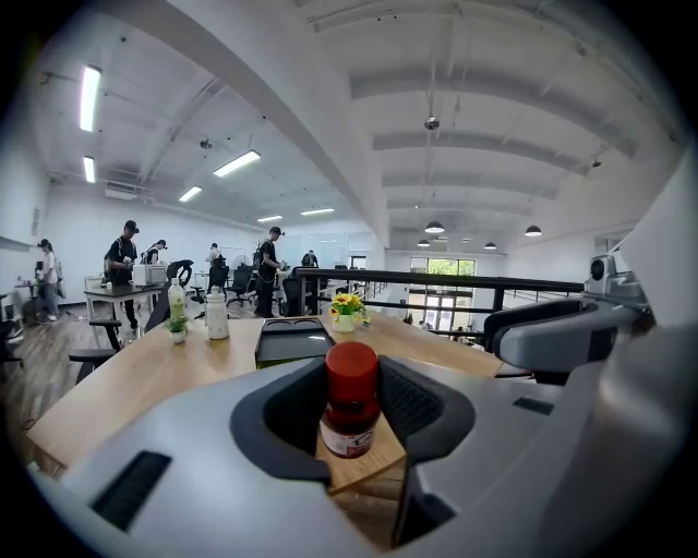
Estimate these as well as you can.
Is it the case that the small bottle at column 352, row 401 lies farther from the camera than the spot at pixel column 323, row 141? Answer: nope
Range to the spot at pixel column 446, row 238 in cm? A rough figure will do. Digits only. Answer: 586
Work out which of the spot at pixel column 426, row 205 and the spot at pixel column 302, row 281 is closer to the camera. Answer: spot at pixel column 302, row 281
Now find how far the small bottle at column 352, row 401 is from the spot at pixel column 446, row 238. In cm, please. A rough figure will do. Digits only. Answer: 712
